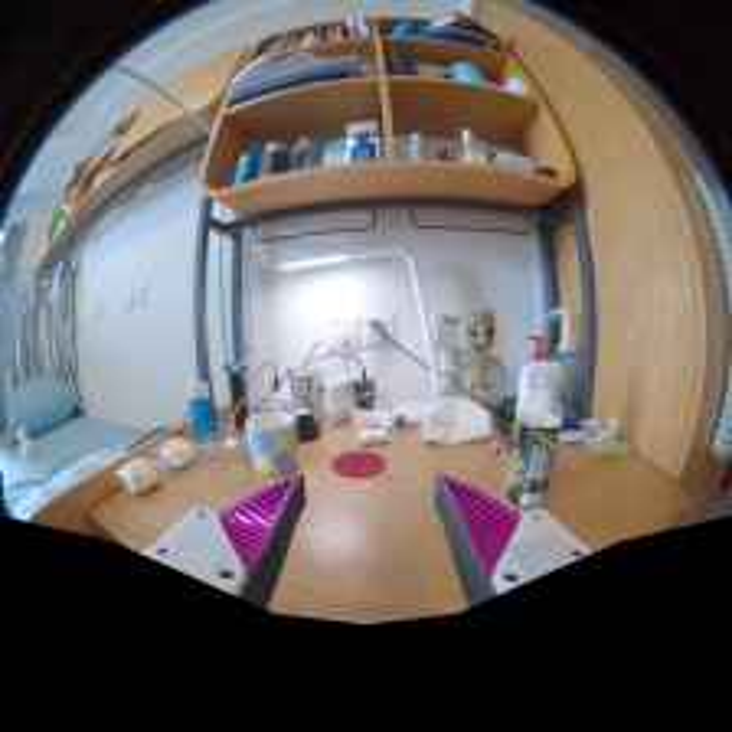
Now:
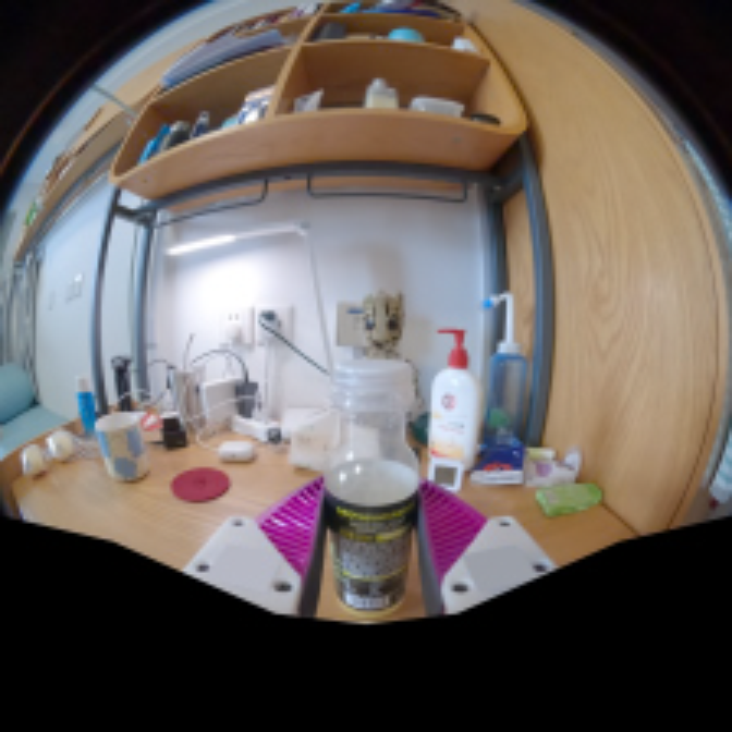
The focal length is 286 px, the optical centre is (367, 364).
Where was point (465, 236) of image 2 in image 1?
[525, 258]
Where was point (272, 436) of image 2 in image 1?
[400, 422]
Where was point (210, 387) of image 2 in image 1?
[334, 386]
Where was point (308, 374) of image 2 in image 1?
[408, 372]
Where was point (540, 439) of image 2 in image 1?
[589, 412]
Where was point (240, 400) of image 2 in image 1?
[362, 396]
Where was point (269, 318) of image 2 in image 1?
[376, 326]
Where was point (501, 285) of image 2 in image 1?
[553, 297]
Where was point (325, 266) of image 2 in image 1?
[420, 283]
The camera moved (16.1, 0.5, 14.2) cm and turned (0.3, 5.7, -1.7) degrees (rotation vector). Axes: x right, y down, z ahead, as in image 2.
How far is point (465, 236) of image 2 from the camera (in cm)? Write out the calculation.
In image 1: (525, 258)
Lens distortion: too large to triangulate
Depth by eye: about 56.7 cm
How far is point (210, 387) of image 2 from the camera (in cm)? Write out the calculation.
In image 1: (334, 386)
Lens distortion: too large to triangulate
Depth by eye: about 47.8 cm
